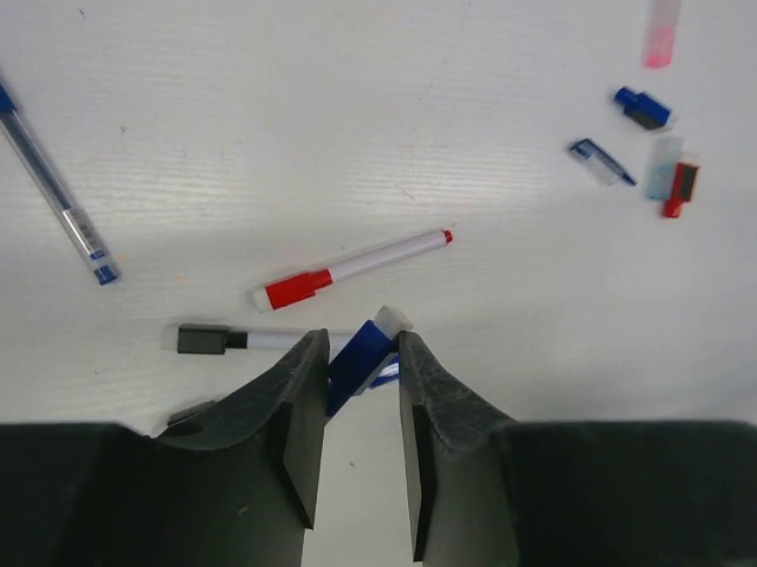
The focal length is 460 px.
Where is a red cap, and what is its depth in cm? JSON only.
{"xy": [298, 288], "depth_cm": 23.4}
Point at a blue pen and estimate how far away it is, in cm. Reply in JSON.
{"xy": [72, 217], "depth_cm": 21.2}
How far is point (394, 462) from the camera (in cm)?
27.2
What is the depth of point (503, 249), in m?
0.272
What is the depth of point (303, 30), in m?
0.230
